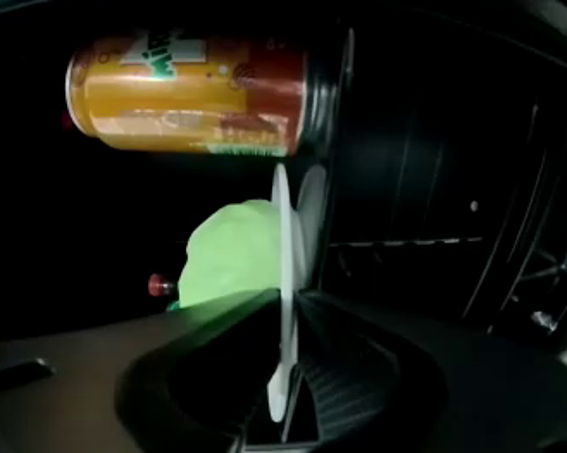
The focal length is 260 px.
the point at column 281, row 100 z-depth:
9.0 centimeters
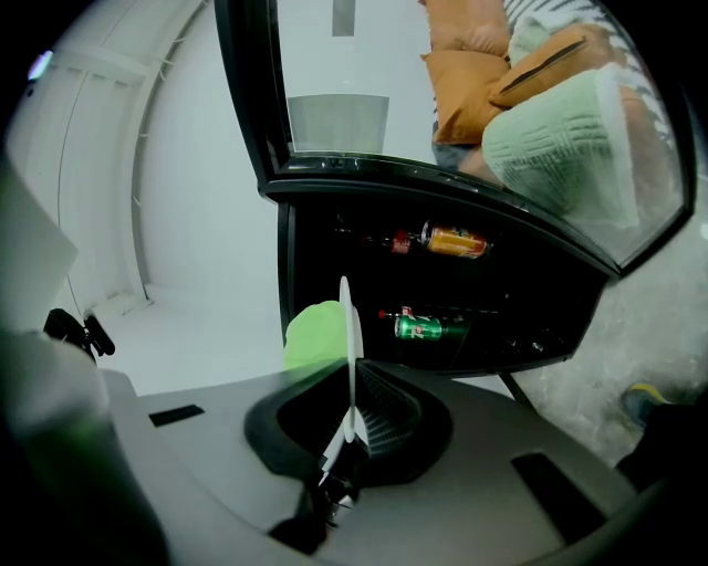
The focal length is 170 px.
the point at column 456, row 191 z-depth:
17.9 centimeters
